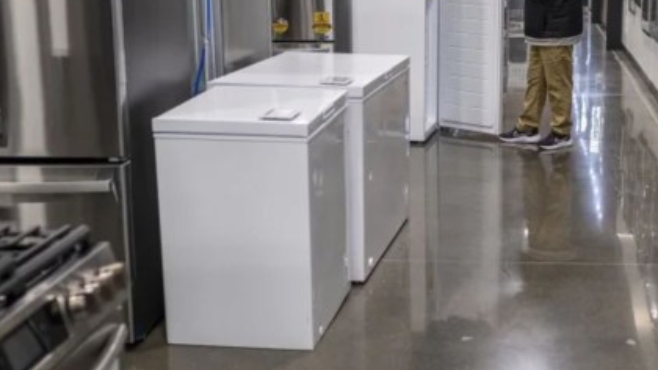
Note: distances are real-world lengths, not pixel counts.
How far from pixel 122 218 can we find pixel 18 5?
0.83 meters

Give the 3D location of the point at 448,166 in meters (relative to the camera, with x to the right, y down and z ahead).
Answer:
(0.81, -0.12, 6.46)

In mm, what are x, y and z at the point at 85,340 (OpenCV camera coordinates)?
(-424, 275, 1878)

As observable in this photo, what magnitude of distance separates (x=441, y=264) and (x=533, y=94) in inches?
107

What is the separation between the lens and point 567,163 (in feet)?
21.2

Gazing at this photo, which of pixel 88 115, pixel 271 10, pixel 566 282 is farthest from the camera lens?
pixel 271 10

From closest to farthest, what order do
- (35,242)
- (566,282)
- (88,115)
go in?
1. (35,242)
2. (88,115)
3. (566,282)

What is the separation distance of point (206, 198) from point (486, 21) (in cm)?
368

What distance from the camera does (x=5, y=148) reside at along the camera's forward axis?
146 inches

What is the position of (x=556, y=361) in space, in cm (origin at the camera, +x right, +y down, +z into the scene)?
(86, 67, 361)

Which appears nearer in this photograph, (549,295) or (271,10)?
(549,295)

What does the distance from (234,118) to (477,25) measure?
3.63 m

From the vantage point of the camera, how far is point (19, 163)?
371 centimetres

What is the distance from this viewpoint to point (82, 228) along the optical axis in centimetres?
202

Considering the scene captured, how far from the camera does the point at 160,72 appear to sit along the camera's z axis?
3.96 m

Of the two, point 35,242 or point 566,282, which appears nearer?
point 35,242

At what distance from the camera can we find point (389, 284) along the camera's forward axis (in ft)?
14.6

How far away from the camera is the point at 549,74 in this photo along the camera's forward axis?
271 inches

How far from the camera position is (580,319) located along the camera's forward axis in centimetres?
398

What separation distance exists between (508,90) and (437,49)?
7.94 ft

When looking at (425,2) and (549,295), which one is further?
(425,2)

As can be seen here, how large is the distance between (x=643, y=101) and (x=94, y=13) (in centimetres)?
641

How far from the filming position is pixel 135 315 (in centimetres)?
392
